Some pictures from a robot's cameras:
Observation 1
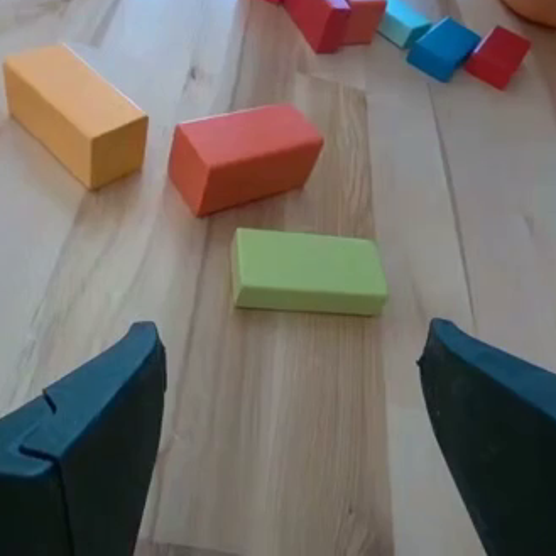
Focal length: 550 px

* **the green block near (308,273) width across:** 3.2 centimeters.
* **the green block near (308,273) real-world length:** 6.2 centimeters.
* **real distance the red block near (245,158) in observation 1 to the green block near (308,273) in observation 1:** 5.4 centimeters.
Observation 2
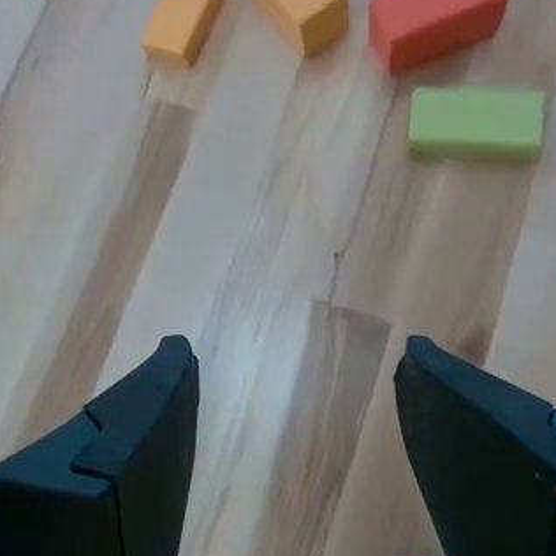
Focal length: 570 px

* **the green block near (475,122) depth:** 27.2 centimeters.
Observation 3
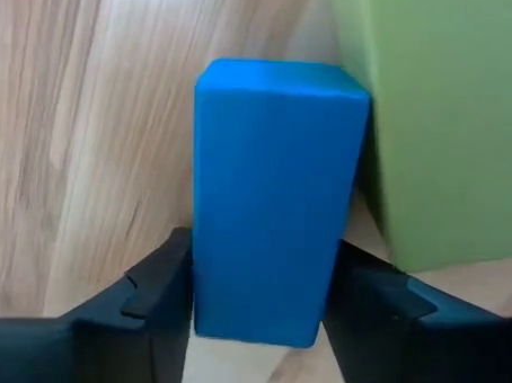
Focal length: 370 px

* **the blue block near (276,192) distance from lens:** 7.3 centimeters.
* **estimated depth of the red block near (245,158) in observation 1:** 22.5 centimeters.
